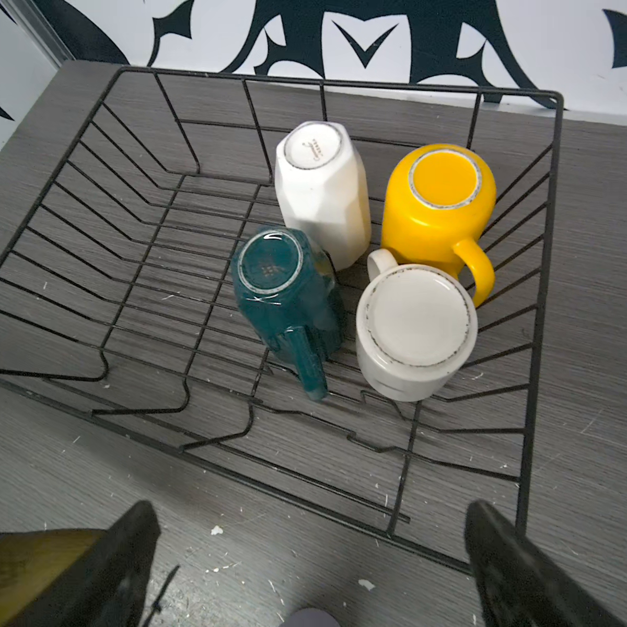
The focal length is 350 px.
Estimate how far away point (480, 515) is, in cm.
8.5
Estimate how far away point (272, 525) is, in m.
0.312
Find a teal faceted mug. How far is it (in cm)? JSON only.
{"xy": [288, 294], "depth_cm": 23.3}
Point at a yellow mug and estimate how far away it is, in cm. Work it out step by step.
Pixel: (441, 186)
Edges: (382, 224), (485, 225)
Apparent size = √((485 - 382)² + (225 - 224)²) = 103 px
Actual size ≈ 7.5 cm
Depth = focal length · actual size / apparent size = 350 · 7.5 / 103 = 25.5 cm
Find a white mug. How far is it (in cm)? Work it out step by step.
Pixel: (416, 318)
Edges: (356, 317), (474, 343)
Apparent size = √((474 - 356)² + (343 - 317)²) = 121 px
Actual size ≈ 8.1 cm
Depth = focal length · actual size / apparent size = 350 · 8.1 / 121 = 23.4 cm
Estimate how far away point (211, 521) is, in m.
0.322
